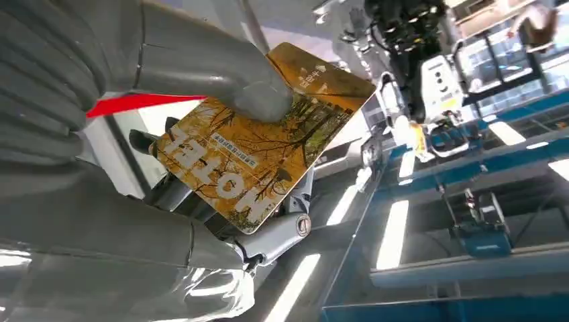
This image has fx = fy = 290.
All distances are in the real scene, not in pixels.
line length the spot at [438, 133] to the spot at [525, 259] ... 1.0 metres.
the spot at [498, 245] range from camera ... 1.8 metres.
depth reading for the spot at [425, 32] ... 1.8 metres.
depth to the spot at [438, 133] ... 2.0 metres.
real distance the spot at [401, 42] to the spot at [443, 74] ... 0.3 metres.
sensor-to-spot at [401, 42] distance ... 1.8 metres.
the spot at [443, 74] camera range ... 1.8 metres.
